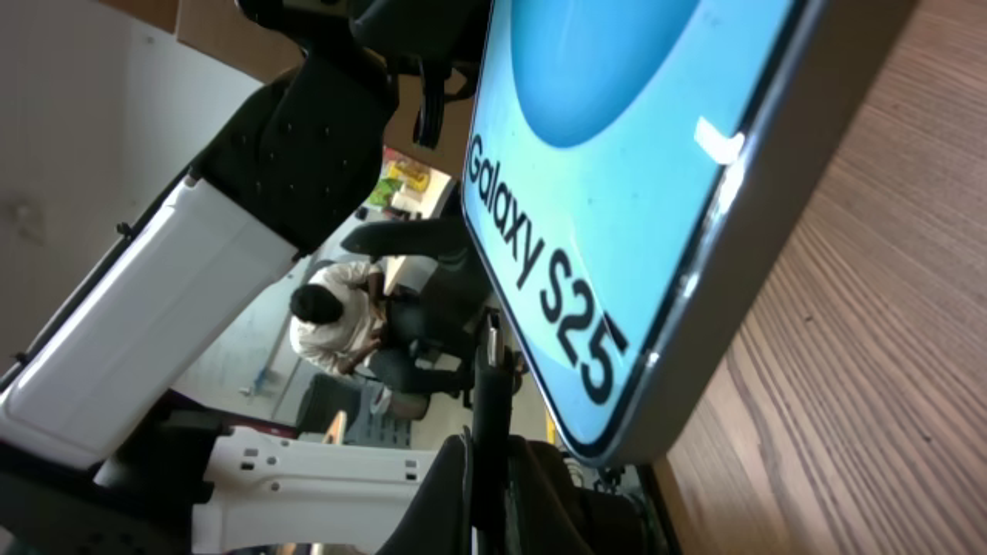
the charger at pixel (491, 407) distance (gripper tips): 14mm
